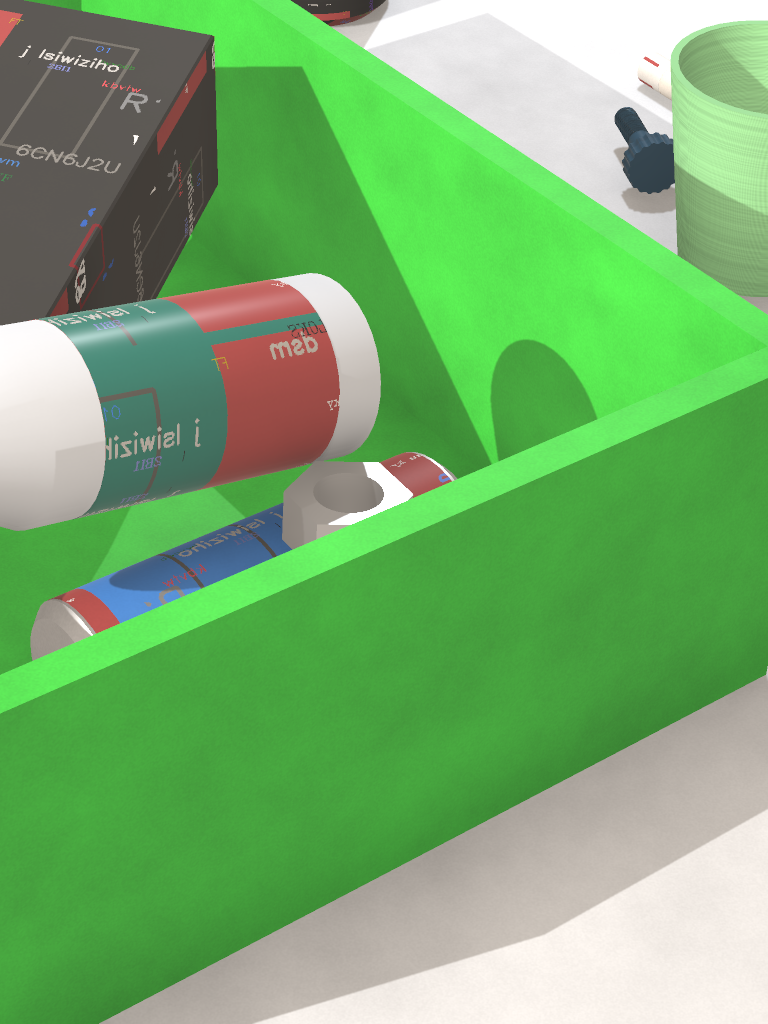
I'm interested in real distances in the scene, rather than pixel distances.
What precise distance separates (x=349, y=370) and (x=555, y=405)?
10.4 cm

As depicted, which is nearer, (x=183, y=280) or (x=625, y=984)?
(x=625, y=984)

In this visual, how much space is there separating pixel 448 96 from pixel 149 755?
20.34 inches

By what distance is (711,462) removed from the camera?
0.630 meters

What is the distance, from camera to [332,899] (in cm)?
63.0

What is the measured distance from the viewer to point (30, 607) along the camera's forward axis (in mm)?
718

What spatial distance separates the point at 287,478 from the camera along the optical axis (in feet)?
2.544

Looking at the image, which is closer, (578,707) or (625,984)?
(625,984)

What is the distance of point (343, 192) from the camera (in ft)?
2.599

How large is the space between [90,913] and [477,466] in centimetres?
26.5

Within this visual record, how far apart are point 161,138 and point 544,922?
0.275 metres

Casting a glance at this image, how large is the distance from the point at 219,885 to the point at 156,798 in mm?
46

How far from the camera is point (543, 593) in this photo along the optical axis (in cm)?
61.4

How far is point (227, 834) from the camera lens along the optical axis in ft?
1.920

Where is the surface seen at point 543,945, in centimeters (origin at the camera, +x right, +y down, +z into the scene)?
(4.3, 11.7, 62.0)

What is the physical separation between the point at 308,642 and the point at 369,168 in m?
0.256

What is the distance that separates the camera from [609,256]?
68.2 centimetres

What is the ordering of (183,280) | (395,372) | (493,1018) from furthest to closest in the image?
(183,280), (395,372), (493,1018)

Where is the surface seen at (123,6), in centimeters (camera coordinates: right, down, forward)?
(-9.9, -19.3, 87.5)

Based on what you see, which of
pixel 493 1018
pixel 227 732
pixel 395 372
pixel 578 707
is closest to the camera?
pixel 227 732

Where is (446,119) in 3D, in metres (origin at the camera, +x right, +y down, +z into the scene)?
(0.020, -0.126, 0.734)

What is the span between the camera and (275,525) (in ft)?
2.198

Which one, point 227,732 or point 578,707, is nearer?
point 227,732
